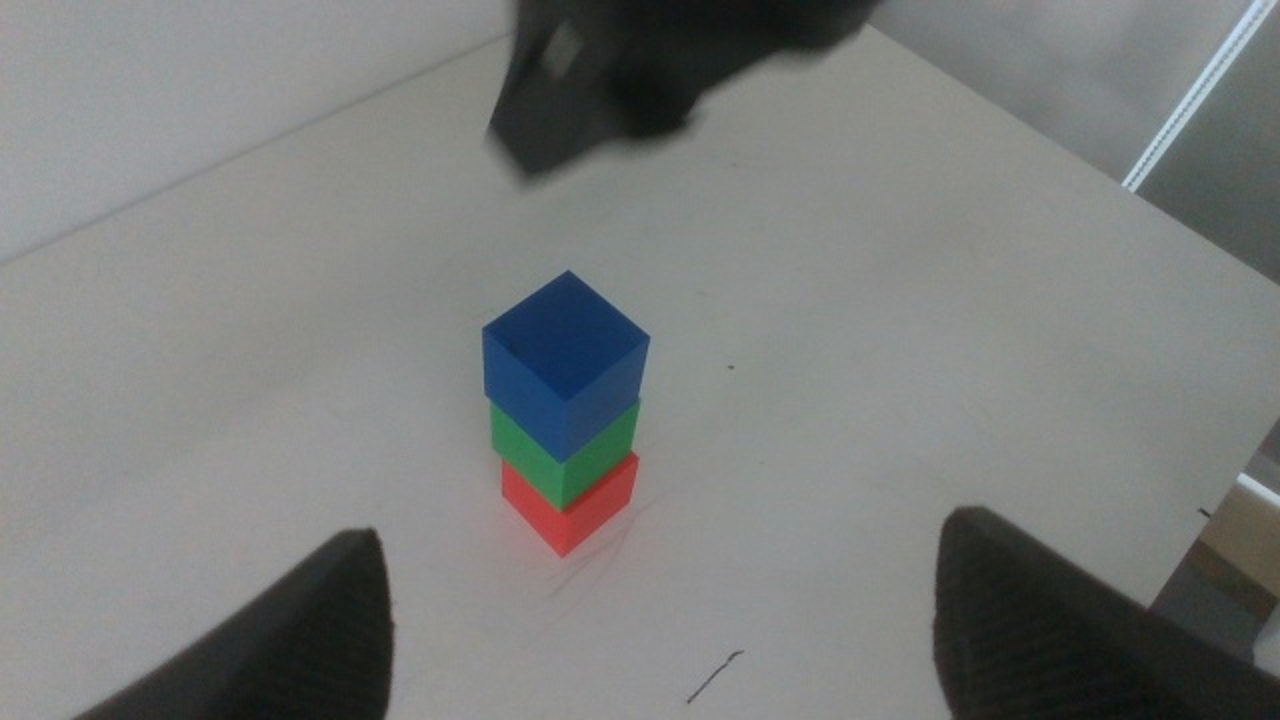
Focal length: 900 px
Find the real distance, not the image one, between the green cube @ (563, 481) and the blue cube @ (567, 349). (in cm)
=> around 7.4 cm
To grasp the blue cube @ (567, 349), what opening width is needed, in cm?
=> around 6.8 cm
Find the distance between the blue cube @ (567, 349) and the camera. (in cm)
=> around 37.7 cm
